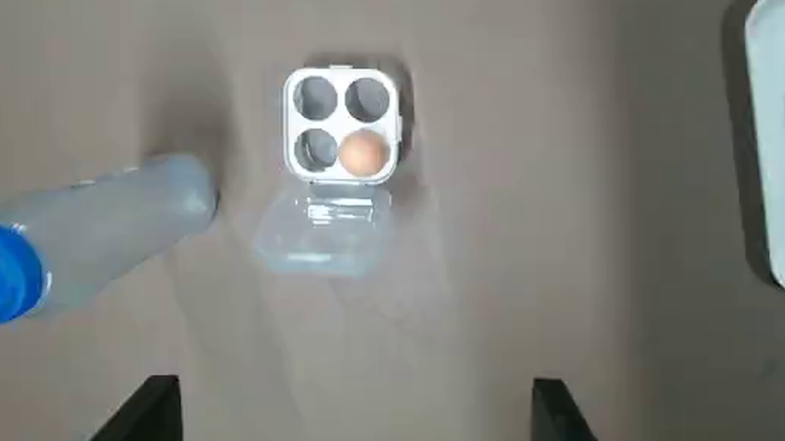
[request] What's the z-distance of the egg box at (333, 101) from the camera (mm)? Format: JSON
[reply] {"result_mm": 536}
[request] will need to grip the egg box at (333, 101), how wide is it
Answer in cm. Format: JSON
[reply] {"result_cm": 10.6}
